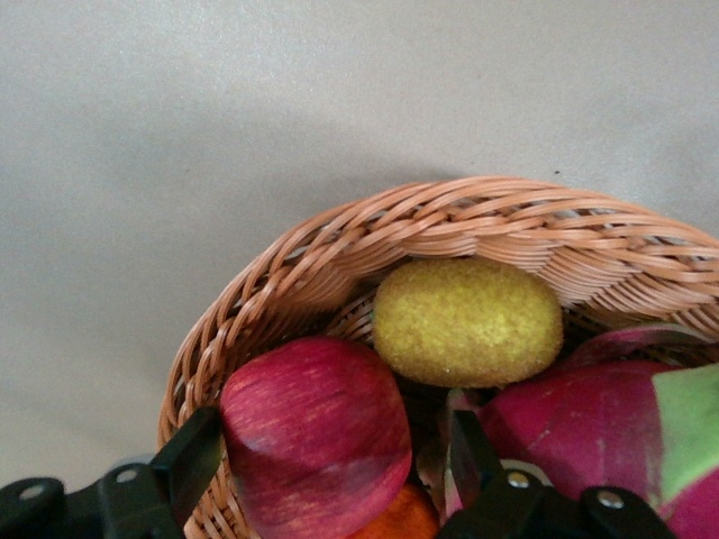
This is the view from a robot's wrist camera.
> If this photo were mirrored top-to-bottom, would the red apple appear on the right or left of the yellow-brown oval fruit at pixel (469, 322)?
left
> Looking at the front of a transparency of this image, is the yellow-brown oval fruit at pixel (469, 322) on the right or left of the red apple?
right
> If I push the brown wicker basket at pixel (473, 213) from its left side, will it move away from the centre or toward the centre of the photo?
away from the centre
